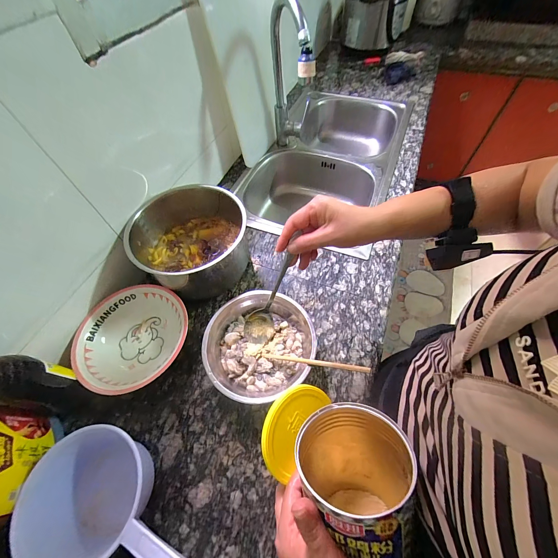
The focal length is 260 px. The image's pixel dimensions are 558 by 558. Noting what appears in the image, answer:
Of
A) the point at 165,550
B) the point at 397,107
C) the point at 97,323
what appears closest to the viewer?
the point at 165,550

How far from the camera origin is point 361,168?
2.485 ft

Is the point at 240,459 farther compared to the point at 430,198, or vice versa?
the point at 240,459

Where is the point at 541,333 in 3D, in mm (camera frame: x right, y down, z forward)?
(154, 32, 151)

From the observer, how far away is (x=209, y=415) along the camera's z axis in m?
0.44

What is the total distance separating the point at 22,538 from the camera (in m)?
0.30

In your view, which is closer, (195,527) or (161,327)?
(195,527)

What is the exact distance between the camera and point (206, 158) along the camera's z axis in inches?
27.62

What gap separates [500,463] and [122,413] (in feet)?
1.70

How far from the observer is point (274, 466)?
0.27 metres

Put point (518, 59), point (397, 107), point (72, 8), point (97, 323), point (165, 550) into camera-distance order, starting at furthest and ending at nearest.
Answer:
point (518, 59)
point (397, 107)
point (97, 323)
point (72, 8)
point (165, 550)

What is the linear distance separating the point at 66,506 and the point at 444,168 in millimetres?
1974

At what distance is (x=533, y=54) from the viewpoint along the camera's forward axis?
1.05 meters

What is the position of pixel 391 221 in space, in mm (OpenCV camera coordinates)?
(132, -68, 301)

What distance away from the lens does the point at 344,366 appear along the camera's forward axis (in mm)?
383

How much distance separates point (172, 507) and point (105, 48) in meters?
0.69

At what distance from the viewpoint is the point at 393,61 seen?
1015 mm

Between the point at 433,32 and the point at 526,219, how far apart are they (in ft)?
4.46

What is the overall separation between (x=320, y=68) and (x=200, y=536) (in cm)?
144.8

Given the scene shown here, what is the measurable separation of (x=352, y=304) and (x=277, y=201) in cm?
51.2

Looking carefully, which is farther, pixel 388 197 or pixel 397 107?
pixel 397 107

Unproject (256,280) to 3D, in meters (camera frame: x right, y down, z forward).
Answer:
(-0.051, 0.005, 0.584)

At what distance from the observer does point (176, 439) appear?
428mm
